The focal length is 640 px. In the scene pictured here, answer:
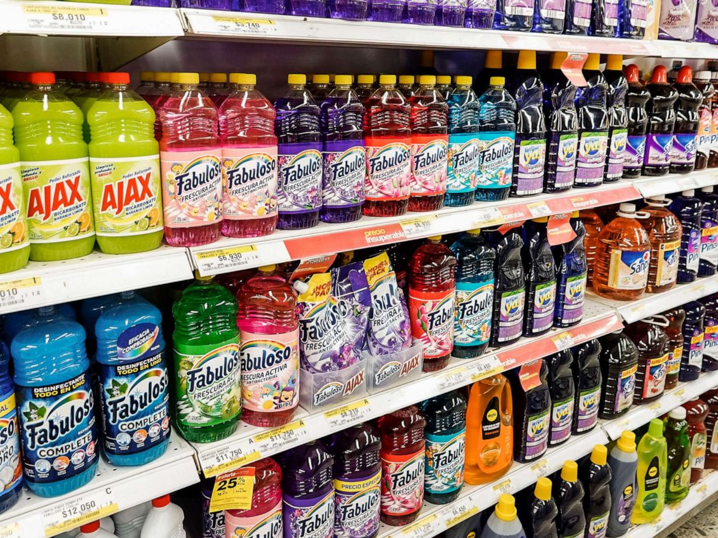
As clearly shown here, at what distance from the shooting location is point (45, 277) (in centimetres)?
108

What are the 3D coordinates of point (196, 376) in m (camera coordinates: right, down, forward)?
(-0.34, 0.23, 1.33)

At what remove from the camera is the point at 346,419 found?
154 cm

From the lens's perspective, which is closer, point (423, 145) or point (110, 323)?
point (110, 323)

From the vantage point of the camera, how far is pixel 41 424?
1152 mm

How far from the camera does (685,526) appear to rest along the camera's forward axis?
272 cm

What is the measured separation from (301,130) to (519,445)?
124 centimetres

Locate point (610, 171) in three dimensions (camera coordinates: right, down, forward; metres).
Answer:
(0.83, -0.32, 2.11)

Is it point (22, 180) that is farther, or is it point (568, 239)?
point (568, 239)

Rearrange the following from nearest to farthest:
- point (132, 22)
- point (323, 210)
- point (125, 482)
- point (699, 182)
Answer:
point (132, 22) < point (125, 482) < point (323, 210) < point (699, 182)

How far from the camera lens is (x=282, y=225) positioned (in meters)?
1.45

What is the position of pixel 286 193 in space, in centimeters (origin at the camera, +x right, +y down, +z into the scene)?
(-16, -17, 141)

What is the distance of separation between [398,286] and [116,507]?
89cm

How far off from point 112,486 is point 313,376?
503 mm

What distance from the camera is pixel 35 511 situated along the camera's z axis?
116cm

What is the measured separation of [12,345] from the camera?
3.68 ft

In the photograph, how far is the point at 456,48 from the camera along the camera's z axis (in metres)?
1.54

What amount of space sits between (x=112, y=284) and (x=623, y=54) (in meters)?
1.58

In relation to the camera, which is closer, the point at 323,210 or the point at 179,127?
the point at 179,127

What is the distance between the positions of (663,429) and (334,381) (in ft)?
5.08

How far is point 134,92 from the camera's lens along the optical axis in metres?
1.19

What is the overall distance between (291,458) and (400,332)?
421 mm

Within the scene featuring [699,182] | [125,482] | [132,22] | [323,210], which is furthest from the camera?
[699,182]
